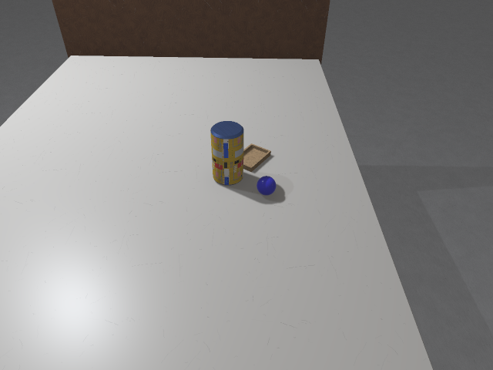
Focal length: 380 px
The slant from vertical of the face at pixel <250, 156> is 90 degrees.
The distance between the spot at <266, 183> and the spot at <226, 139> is 118 mm.
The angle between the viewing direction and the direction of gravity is 51 degrees.
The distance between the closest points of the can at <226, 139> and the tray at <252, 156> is 11 mm.
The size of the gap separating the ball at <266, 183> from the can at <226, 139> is 43 mm.
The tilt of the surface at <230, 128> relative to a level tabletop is 0 degrees.
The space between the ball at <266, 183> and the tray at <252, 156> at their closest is 58 mm.
